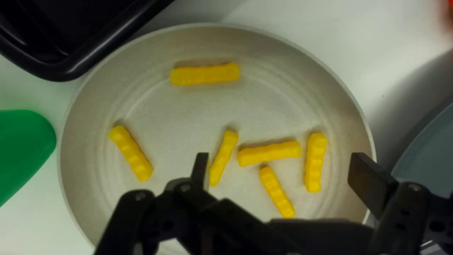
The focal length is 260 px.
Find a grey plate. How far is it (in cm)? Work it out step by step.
Pixel: (188, 110)
Endpoints: (61, 142), (363, 115)
Size in the image = √((363 − 61)² + (142 − 115)²) = 303 px
Real size ≈ 23.5 cm
Depth = focal length × real size ÷ size in the image = 260 × 23.5 ÷ 303 = 20.2 cm
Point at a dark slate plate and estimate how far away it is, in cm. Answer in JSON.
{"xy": [429, 152], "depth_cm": 21.7}
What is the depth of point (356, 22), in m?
0.20
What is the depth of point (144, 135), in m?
0.23
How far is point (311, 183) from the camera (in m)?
0.23
